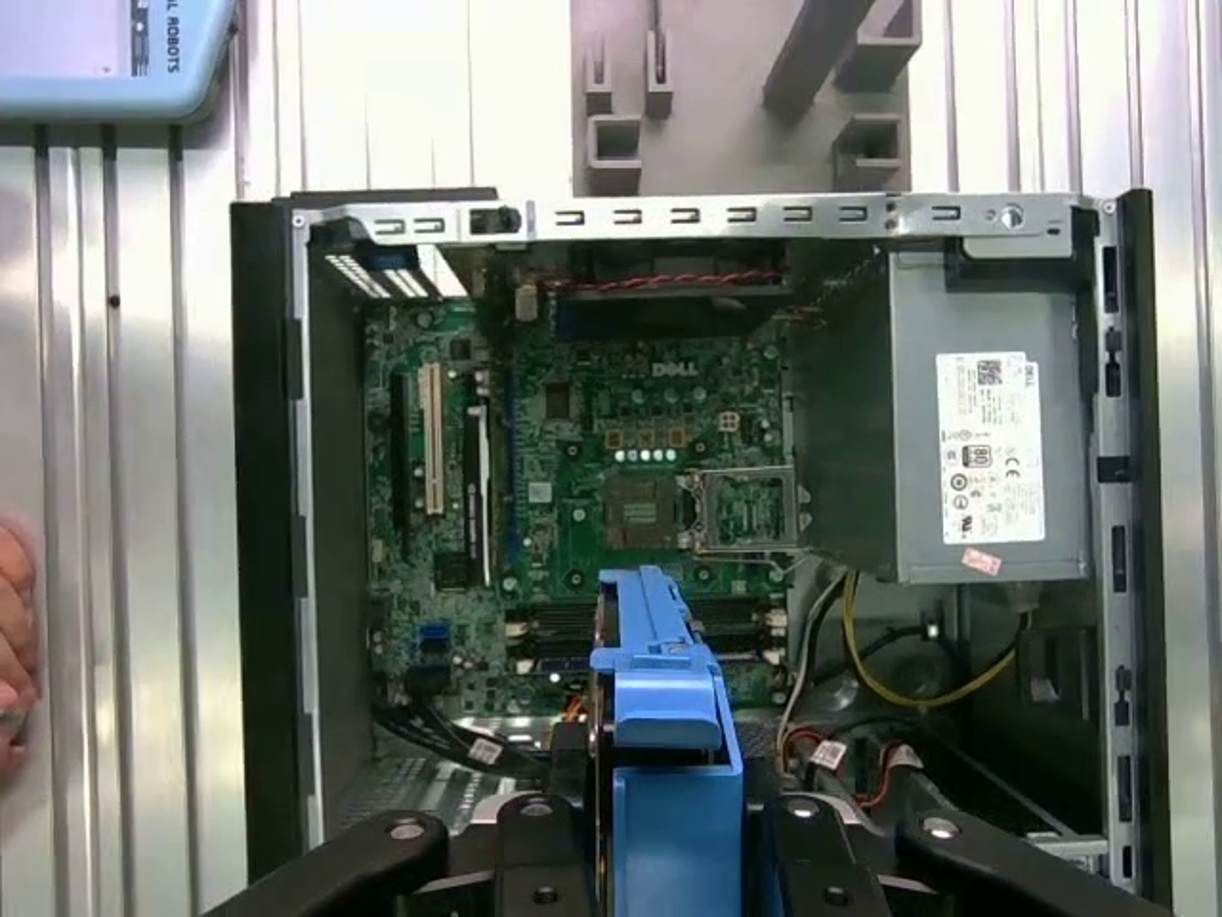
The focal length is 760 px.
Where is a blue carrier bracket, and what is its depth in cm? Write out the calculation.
Pixel: (676, 803)
Edge pixels: (616, 749), (736, 737)
Apparent size = √((736 - 616)² + (749 - 737)²) = 121 px
Physical size ≈ 2.1 cm
Depth = focal length · physical size / apparent size = 760 · 2.1 / 121 = 13.2 cm
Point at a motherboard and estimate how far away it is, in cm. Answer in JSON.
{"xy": [548, 457], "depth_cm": 44.5}
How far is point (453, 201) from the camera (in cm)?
29.0
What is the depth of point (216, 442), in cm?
45.9
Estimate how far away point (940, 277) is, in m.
0.310
